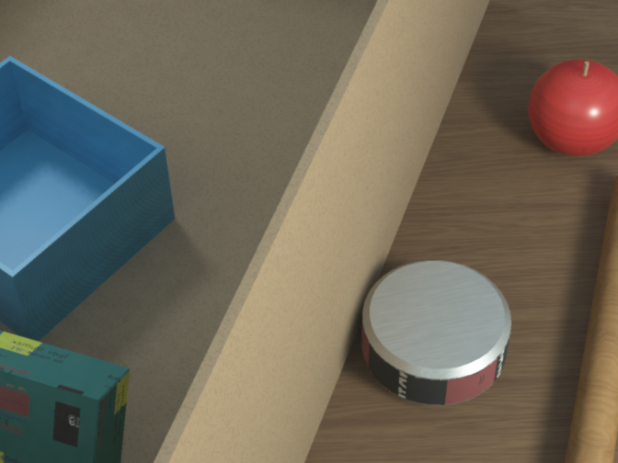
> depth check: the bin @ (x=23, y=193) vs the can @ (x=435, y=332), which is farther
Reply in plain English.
It's the bin.
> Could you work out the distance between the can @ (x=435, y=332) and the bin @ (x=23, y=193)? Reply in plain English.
29.3 cm
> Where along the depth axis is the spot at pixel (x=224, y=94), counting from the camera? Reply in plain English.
91.3 cm.
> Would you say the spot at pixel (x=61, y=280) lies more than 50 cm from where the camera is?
Yes.
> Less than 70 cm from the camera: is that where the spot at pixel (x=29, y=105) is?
No.
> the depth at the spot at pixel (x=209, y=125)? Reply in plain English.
The camera is 89.4 cm from the spot at pixel (x=209, y=125).
